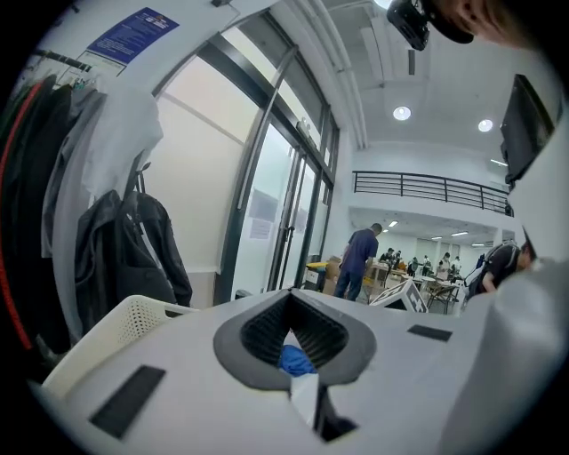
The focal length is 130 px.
Measured in 3D, the distance from the surface at (x=314, y=155) to the surface at (x=228, y=140) is 1.59 metres.
The surface at (x=217, y=275) and the surface at (x=292, y=170) are 1.61 metres apart.
The camera is separated from the surface at (x=292, y=170) by 1.82 metres.
Looking through the camera, the surface at (x=217, y=275) is about 1.13 metres away.
Depth-wise, of the surface at (x=228, y=140) and the surface at (x=314, y=155), the nearer is the surface at (x=228, y=140).
In camera coordinates, the surface at (x=365, y=114) has a depth of 3.01 metres.
Of the surface at (x=308, y=245) and the surface at (x=210, y=142), the one farther from the camera is the surface at (x=308, y=245).
